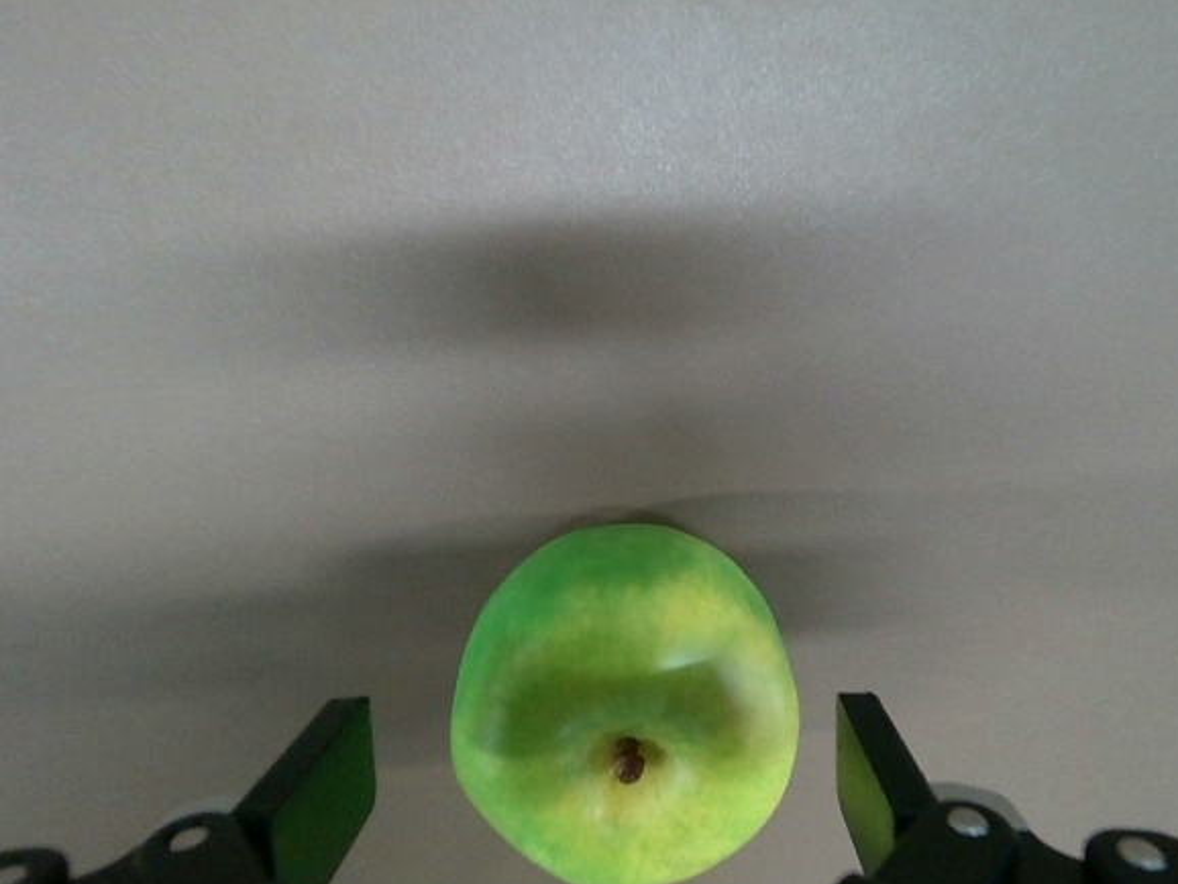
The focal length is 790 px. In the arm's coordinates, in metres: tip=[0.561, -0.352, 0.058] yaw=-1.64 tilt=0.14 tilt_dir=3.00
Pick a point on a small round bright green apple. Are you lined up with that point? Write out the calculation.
Small round bright green apple: at (624, 699)
Where the gripper would land: (605, 709)
Gap right in the picture ≈ 0.004 m
Gap up in the picture ≈ 0.003 m
Picture right, in the arm's axes = (cos(yaw), sin(yaw)) = (cos(-1.64), sin(-1.64)) = (-0.069, -0.998)
Picture up, in the arm's axes = (-sin(yaw), cos(yaw)) = (0.998, -0.069)
Move = gap right × picture right + gap up × picture up = 0.004 × (-0.069, -0.998) + 0.003 × (0.998, -0.069) = (0.003, -0.004) m
Goal = tip + move = (0.561, -0.352) + (0.003, -0.004) = (0.564, -0.356) m
Distance to move = √(0.003² + (-0.004)²) = 0.005 m
Lined up (within 0.02 m)? 0.005 < 0.02, so yes
